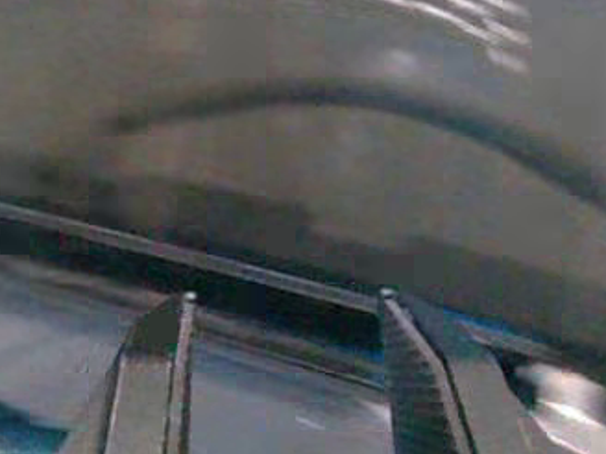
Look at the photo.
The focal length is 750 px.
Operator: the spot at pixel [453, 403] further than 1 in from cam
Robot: Yes.
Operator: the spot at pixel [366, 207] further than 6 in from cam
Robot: Yes.
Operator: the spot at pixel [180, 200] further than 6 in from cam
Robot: Yes.
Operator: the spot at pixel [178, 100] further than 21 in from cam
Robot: No.
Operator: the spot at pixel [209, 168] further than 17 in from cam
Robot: No.
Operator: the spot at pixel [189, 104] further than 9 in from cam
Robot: Yes.
